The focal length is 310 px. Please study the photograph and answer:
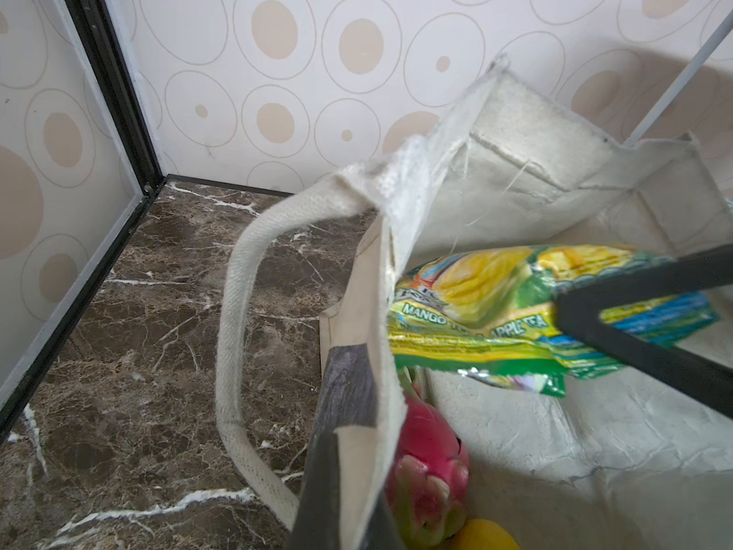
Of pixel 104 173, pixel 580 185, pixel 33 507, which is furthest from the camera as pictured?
pixel 104 173

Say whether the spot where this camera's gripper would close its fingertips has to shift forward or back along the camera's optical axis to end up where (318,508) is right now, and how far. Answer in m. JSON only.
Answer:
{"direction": "back", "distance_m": 0.034}

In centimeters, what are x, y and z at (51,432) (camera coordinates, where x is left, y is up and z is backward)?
(28.7, -13.4, -25.6)

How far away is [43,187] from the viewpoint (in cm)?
32.3

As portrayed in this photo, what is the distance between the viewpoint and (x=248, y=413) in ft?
1.00

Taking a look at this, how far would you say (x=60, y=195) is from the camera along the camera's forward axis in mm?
347

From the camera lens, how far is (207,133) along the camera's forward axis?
470 mm

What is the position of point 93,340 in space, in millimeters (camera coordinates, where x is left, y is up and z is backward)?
(296, -67, -310)

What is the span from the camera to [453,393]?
33.1cm

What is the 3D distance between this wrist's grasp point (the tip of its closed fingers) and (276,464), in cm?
23.7

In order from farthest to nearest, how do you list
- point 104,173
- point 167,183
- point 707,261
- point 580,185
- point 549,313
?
1. point 167,183
2. point 104,173
3. point 580,185
4. point 549,313
5. point 707,261

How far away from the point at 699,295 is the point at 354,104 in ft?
1.42

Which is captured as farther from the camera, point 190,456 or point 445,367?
point 190,456

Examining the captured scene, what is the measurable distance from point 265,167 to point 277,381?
0.35 m

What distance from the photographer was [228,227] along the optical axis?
1.458ft

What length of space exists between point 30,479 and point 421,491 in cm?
32.1

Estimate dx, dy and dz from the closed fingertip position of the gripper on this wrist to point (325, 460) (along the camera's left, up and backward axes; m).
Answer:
(0.001, 0.010, 0.021)

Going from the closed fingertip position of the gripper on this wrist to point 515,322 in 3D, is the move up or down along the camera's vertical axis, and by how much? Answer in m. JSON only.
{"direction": "up", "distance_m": 0.032}

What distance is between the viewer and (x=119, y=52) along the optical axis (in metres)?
0.37

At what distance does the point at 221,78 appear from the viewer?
41.6 cm

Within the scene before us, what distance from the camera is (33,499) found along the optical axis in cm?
22.9

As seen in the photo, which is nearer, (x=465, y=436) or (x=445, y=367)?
(x=445, y=367)

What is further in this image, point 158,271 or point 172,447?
point 158,271

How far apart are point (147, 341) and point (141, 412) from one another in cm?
7.3

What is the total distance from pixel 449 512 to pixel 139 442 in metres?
0.27

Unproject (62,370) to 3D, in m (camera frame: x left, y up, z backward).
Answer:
(0.308, -0.090, -0.286)

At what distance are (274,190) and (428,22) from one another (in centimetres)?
32.5
